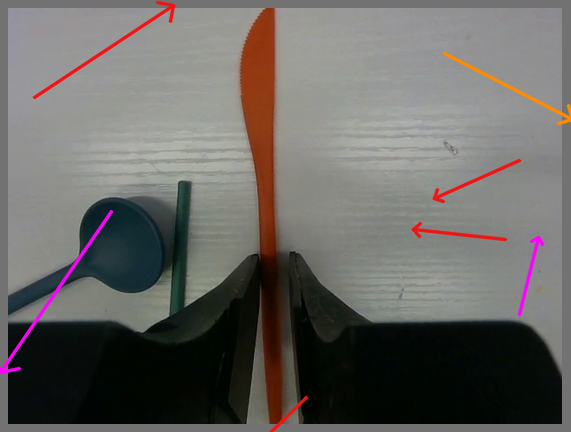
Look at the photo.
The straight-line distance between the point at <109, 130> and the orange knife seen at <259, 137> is 0.065 metres.
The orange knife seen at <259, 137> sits 0.145 metres from the camera.
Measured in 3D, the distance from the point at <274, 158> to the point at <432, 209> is 0.072 metres.
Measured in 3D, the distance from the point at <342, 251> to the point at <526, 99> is 0.100 metres.
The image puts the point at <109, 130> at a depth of 0.146 metres.
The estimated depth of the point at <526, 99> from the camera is 0.142 metres.
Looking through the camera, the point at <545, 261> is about 0.151 metres away.
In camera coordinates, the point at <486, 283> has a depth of 0.152 metres.
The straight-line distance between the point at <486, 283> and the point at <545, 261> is 0.027 metres.
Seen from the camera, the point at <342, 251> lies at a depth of 0.152 metres.
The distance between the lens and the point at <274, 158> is 0.147 metres.
